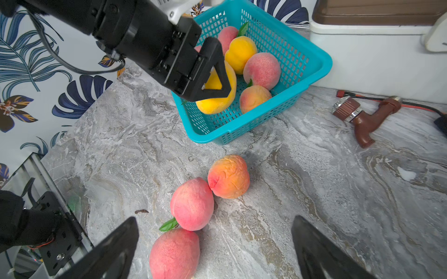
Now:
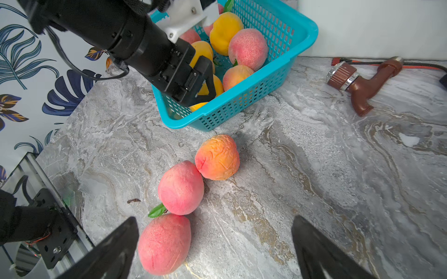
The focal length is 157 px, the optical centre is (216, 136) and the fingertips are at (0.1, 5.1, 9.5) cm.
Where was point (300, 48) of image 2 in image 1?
[316, 77]
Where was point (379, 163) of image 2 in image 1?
[380, 194]
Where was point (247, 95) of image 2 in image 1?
[263, 117]
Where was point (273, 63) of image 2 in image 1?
[292, 88]
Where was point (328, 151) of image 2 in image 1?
[332, 178]
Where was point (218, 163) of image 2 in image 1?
[230, 183]
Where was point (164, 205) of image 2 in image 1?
[177, 221]
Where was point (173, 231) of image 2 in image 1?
[185, 247]
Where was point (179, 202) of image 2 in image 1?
[192, 218]
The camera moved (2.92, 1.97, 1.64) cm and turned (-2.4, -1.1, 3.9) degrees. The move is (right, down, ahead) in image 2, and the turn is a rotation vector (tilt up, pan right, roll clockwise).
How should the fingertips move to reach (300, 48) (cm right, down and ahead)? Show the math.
Same point in image 1: (316, 77)
Lens distortion: small, but non-square pixels can throw off triangulation
Depth by eye: about 21.6 cm
Right of the camera: about 11.7 cm
Down from the camera: about -11.3 cm
From the fingertips = (right, down, depth) - fingertips = (11.7, -11.3, 21.6) - (0.1, 5.1, 9.5) = (11.6, -16.4, 12.1) cm
Between the fingers? no
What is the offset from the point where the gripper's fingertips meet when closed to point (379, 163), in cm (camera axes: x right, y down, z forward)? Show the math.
Same point in image 1: (380, 194)
Lens distortion: small, but non-square pixels can throw off triangulation
Depth by eye: about 22.4 cm
Right of the camera: about 23.5 cm
Down from the camera: about 3.6 cm
From the fingertips = (right, down, depth) - fingertips = (23.5, 3.6, 22.4) - (0.1, 5.1, 9.5) = (23.4, -1.5, 12.9) cm
Between the fingers? no
